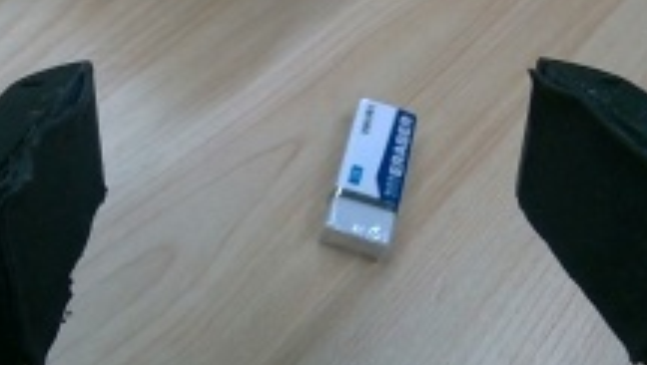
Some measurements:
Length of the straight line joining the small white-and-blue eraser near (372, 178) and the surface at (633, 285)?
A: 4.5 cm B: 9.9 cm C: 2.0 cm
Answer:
B
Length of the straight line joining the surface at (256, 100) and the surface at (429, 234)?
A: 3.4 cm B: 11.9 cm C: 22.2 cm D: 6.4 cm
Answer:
D
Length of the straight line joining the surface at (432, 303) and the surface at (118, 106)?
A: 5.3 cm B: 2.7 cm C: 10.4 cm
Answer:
C
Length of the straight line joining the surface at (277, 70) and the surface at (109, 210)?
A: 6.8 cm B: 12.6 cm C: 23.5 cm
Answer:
A
